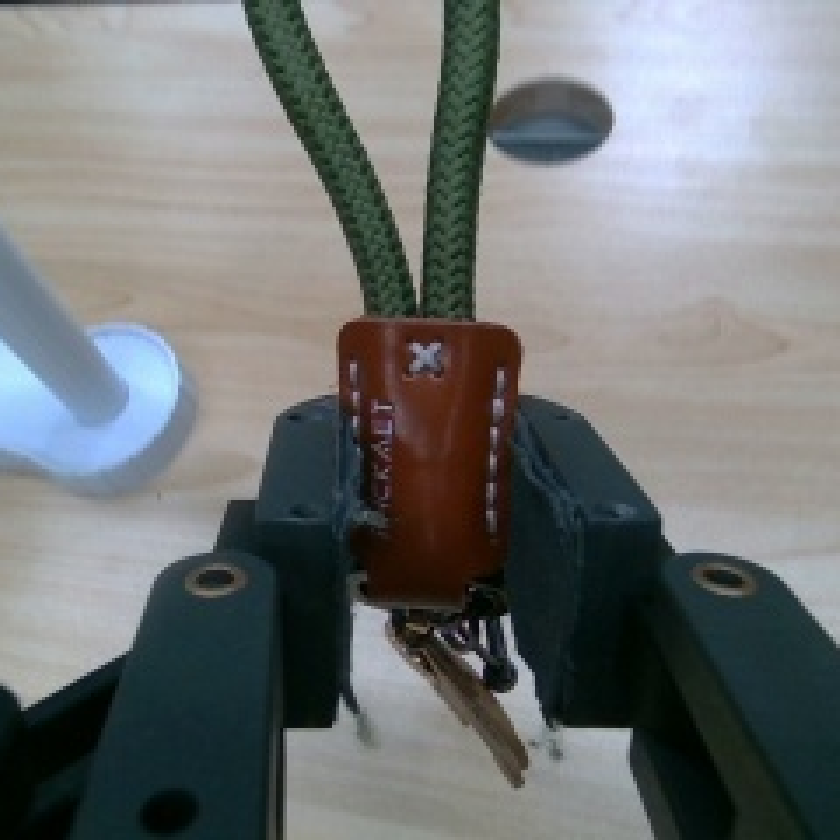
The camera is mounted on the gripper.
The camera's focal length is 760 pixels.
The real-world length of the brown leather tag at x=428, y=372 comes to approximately 3 centimeters.
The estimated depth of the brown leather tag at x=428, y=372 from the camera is 8 centimeters.
